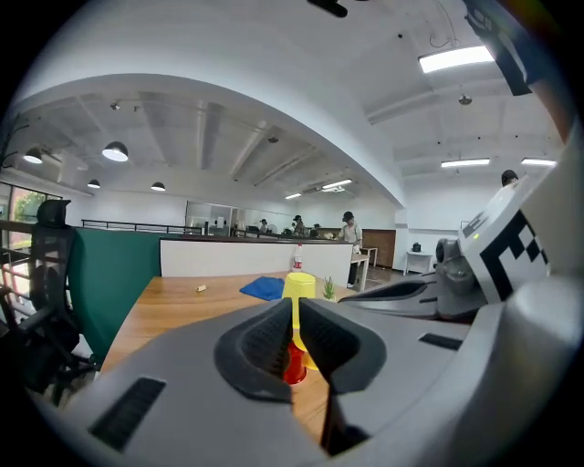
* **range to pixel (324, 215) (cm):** 547.0
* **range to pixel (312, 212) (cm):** 559.4
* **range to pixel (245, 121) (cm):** 239.6
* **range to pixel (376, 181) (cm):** 225.4
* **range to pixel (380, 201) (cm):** 426.8
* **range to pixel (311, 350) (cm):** 8.5
